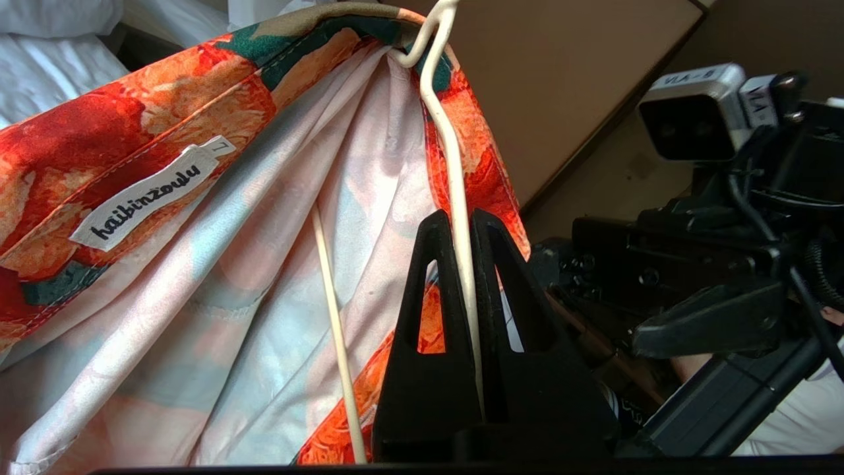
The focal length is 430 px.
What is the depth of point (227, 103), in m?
0.126
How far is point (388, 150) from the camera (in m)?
0.159
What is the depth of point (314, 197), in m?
0.163
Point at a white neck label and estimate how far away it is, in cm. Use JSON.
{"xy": [127, 208], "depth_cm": 12.9}
